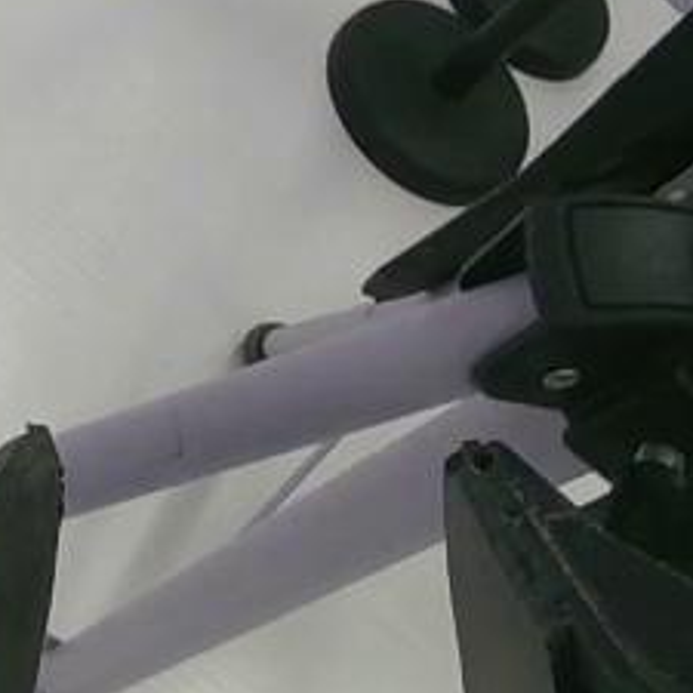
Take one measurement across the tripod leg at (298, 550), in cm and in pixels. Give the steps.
Actual size ≈ 1.8 cm
Endpoints: (280, 513), (321, 596)
Size in pixels = √((321 − 280)² + (596 − 513)²) = 93 px
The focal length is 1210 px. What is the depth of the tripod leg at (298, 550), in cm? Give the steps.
Distance = focal length × actual size ÷ size in pixels = 1210 × 1.8 ÷ 93 = 23.4 cm
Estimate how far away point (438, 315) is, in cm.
15.6
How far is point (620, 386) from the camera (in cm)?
14.8
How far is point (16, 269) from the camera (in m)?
0.43
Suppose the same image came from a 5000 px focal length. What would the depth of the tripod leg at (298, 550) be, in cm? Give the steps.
Distance = focal length × actual size ÷ size in pixels = 5000 × 1.8 ÷ 93 = 96.8 cm
